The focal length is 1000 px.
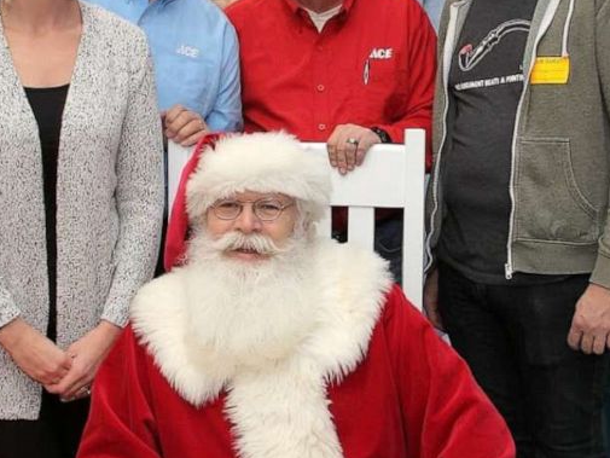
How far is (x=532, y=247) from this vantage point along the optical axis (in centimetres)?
189

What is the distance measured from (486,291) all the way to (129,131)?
0.78m

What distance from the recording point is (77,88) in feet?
5.13

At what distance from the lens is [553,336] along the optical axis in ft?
6.35

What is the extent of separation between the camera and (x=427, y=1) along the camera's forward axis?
3.04m

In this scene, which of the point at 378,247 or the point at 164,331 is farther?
the point at 378,247

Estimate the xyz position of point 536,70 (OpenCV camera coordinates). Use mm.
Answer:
(430, -294, 1851)

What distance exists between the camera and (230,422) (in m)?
1.51

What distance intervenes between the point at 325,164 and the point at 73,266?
0.43 m

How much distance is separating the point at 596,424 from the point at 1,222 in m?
1.20

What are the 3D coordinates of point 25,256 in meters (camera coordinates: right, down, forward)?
(-0.44, 0.04, 1.57)

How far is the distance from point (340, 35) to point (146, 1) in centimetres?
41

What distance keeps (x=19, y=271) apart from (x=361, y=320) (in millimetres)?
542

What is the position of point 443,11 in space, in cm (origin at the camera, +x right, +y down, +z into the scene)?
(29, -45, 206)

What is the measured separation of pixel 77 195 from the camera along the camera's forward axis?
1.57 m

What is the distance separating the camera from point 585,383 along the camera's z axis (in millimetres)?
1958

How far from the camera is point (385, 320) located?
1.56 meters

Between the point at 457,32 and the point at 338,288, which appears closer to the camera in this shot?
the point at 338,288

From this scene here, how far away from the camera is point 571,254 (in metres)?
1.89

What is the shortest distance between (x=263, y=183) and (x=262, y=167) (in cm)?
2

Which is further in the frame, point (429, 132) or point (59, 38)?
point (429, 132)
